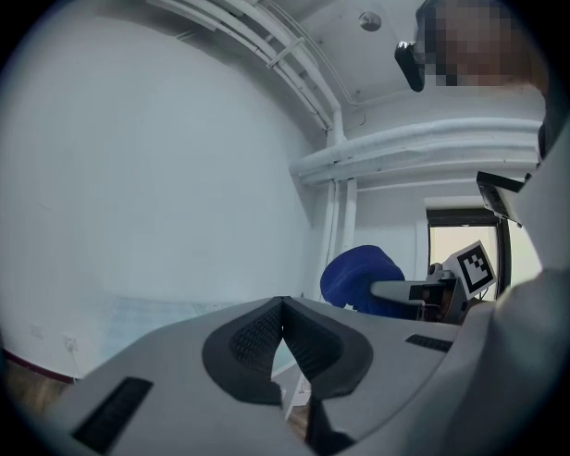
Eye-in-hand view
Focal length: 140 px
quick q: the spot at column 236, row 257 farther from cam than the blue cloth at column 360, row 277?
A: No
B: Yes
B
Find the distance between the spot at column 167, row 242 and the camera.
A: 0.385 m
B: 0.954 m
C: 0.606 m
D: 1.503 m
C
Length of the straight line joining the blue cloth at column 360, row 277 and the spot at column 381, row 301?
A: 0.046 m
B: 0.026 m
C: 0.081 m
A
